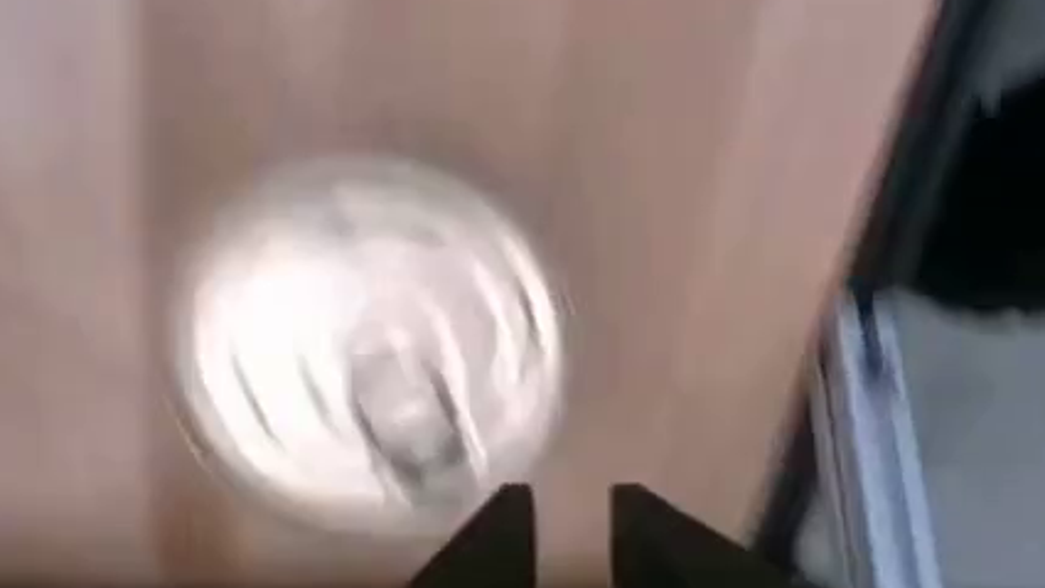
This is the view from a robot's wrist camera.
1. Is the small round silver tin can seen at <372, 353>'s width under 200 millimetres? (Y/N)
Y
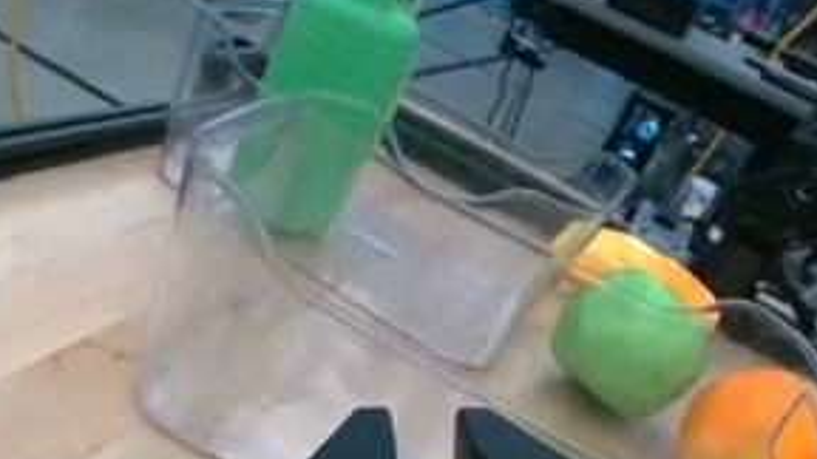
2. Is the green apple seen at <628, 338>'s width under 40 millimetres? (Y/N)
N
